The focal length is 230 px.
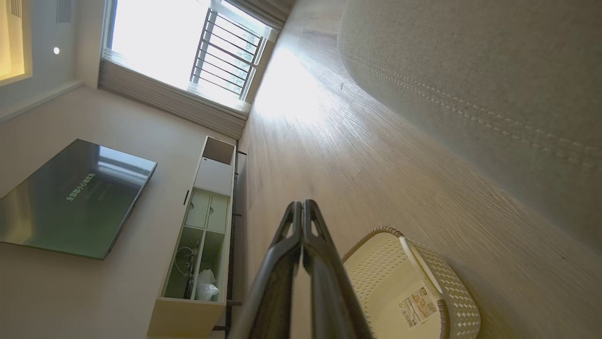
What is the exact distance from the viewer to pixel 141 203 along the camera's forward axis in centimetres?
198.6

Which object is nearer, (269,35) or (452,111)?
(452,111)

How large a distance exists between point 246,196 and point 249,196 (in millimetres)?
153

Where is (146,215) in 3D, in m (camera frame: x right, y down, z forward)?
(-1.275, 0.390, 1.921)

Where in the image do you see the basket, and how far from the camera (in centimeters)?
(451, 291), 33.9 centimeters

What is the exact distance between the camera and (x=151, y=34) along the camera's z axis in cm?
290.9

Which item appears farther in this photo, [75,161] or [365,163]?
[75,161]

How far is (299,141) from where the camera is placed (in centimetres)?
140.0

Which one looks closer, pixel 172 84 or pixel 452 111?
pixel 452 111

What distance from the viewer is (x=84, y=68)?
2.841 meters

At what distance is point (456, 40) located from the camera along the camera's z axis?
0.174 meters

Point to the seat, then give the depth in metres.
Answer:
[471,70], 0.164 metres

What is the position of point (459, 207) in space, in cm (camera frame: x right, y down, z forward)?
(32.9, 7.9, 47.7)

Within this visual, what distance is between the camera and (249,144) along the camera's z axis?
9.369 ft

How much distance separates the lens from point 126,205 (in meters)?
1.810

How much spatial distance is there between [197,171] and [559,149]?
2181mm

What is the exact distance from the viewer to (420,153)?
601 mm

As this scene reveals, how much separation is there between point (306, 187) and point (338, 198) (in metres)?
0.291

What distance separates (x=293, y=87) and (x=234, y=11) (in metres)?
2.030
